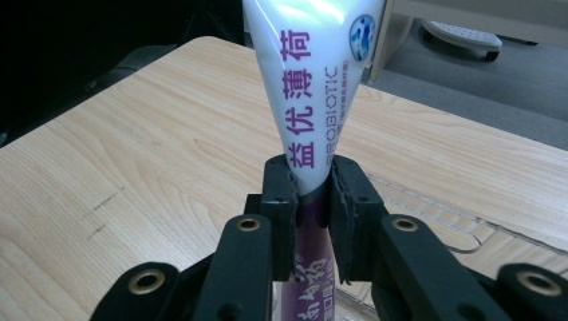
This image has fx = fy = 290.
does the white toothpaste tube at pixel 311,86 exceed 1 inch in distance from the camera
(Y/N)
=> Y
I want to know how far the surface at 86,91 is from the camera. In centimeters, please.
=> about 136.4 centimeters
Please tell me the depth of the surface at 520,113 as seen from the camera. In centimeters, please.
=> about 120.6 centimeters
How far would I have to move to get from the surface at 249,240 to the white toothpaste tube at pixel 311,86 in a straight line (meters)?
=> about 0.042 meters
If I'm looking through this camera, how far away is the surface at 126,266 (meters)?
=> about 0.216 meters
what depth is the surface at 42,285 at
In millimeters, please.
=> about 209 millimeters
